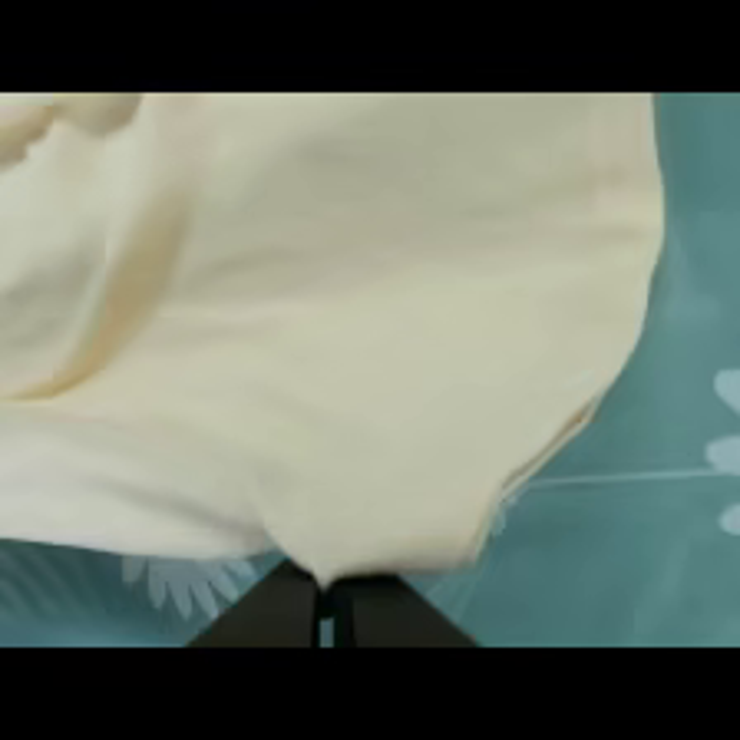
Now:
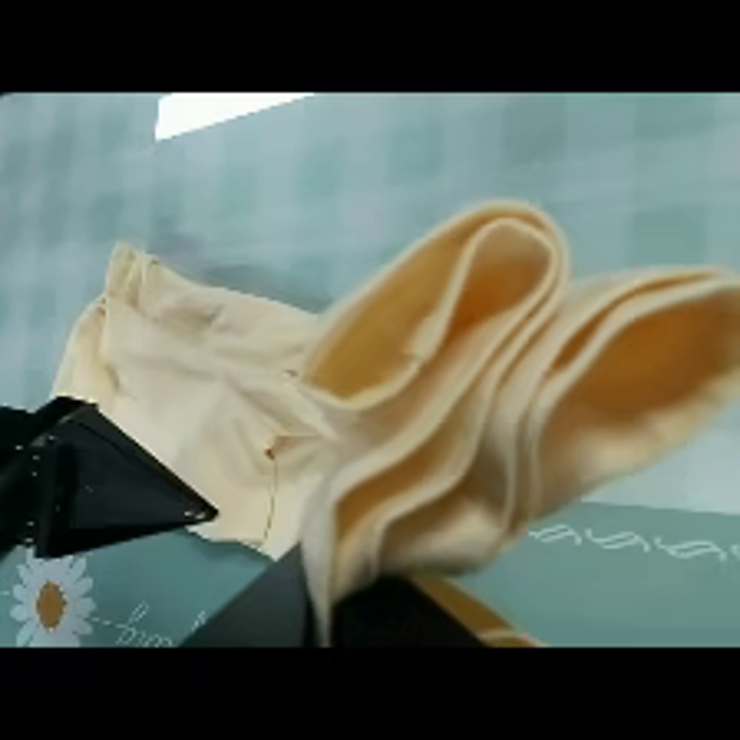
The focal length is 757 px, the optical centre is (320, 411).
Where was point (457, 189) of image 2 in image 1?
out of view
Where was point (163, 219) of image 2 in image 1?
out of view
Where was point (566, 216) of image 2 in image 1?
out of view
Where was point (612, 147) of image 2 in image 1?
out of view
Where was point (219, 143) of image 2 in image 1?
out of view
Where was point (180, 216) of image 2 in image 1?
out of view
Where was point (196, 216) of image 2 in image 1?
out of view
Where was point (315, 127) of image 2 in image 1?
out of view
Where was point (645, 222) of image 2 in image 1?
out of view
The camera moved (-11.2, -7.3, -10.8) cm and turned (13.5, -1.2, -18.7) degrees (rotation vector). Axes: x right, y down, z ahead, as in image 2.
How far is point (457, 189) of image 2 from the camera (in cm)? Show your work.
Match in image 1: out of view, so can't triangulate
Depth by eye ≈ 45.6 cm
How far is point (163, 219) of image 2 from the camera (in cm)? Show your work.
Match in image 1: out of view, so can't triangulate
Depth by eye ≈ 60.9 cm
